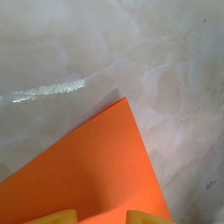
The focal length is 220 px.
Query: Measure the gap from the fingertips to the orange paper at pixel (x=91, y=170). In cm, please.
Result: 2.1 cm.
